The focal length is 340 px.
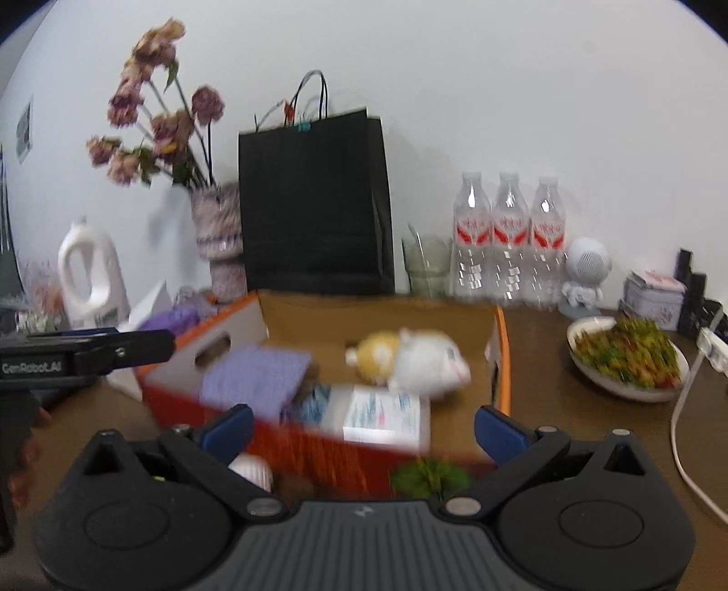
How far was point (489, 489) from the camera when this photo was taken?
0.061 metres

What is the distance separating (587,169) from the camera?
1.440 feet

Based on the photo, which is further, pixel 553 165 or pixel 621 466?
pixel 553 165

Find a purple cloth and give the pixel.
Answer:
[259, 378]

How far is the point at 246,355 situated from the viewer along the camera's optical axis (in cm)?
36.8

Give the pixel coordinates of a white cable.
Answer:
(673,436)

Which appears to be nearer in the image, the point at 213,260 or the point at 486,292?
the point at 486,292

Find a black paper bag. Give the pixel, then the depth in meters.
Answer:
[314, 205], 0.519 meters

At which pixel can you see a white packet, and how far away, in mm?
(382, 409), 265 mm

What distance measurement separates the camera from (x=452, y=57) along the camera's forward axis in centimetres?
42.9

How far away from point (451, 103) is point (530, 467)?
1.936 feet

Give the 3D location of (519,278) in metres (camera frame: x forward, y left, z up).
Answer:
(0.534, -0.263, 0.085)

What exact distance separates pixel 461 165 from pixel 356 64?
0.901ft

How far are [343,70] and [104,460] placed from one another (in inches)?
26.43

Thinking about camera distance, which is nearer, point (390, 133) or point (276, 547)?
point (276, 547)

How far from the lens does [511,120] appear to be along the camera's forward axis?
0.451 m

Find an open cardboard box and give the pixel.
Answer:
(503,346)

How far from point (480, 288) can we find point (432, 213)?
16.0 cm

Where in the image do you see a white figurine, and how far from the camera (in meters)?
(584,277), 0.465 meters

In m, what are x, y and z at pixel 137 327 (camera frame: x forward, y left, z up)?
(0.360, 0.288, 0.002)

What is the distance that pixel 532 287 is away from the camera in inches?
21.05

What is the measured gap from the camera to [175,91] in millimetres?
599

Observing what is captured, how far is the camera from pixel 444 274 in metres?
0.572
